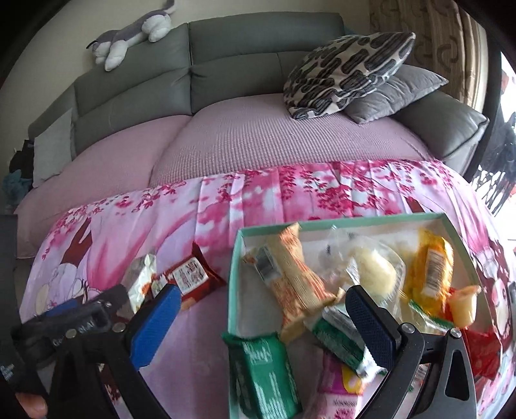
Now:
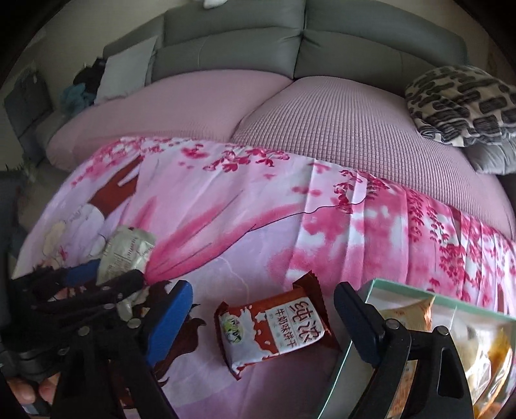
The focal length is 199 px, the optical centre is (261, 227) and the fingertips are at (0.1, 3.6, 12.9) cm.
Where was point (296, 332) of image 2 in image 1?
[190, 278]
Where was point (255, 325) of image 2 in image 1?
[168, 282]
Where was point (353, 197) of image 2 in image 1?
[232, 190]
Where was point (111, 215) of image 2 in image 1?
[80, 263]
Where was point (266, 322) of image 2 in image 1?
[173, 278]
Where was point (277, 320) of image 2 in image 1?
[179, 275]
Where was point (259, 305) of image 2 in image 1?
[169, 271]
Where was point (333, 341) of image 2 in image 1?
[224, 281]
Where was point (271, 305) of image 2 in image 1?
[174, 268]
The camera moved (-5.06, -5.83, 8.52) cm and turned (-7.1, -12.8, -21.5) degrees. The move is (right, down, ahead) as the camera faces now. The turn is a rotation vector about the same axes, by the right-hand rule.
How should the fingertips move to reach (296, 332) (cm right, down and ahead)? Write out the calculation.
Same point in image 1: (190, 278)
Lens distortion: too large to triangulate
Depth ≈ 11.0 cm
Right of the camera ≈ 2.2 cm
Down from the camera ≈ 6.5 cm
From the fingertips = (right, down, depth) - fingertips = (2.2, 6.5, 11.0) - (0.1, 3.6, 12.9) = (2.1, 2.9, -1.9) cm
Between the fingers? no
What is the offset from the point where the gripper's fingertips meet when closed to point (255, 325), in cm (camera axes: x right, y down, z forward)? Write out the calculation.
Same point in image 1: (168, 282)
Lens distortion: large, but it has little effect on this depth
Without the rotation = (168, 282) rotated by (7.1, 12.8, 21.5) degrees = (210, 227)
Shift in y = 227 - 325 = -98 px
Pixels from centre = 227 - 227 = 0 px
Depth = (focal length · move down - pixels from centre · move ahead) / shift = (199 · (-5.83) - 0 · 8.52) / (-98) = (-1160.17 - 0) / (-98) = -1160.17 / (-98) = 11.8 cm
Right of the camera ≈ -0.4 cm
Down from the camera ≈ 6.3 cm
From the fingertips = (right, down, depth) - fingertips = (-0.4, 6.3, 11.8) - (0.1, 3.6, 12.9) = (-0.5, 2.7, -1.1) cm
Between the fingers? no
